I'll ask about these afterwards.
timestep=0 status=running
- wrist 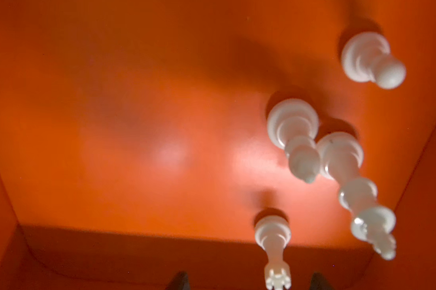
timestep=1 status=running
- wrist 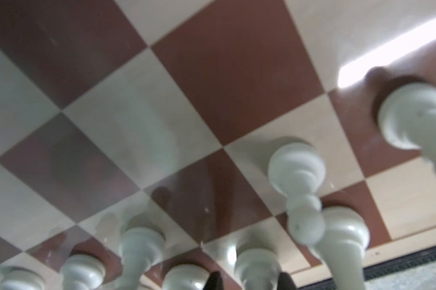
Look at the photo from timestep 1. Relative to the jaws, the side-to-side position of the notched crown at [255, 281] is 0.003 m right.
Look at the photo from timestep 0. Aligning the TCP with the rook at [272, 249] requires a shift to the right.
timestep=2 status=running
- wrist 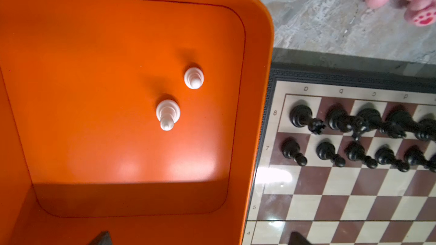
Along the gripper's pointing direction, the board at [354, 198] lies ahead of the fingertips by 0.094 m.
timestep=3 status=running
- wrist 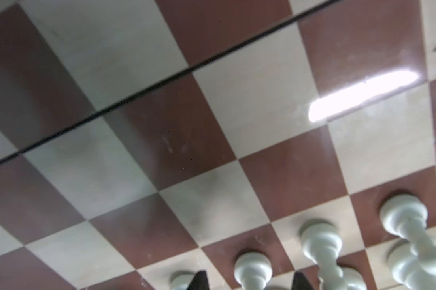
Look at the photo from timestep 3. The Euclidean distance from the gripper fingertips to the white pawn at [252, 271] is 0.016 m.
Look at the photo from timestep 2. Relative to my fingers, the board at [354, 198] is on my right.
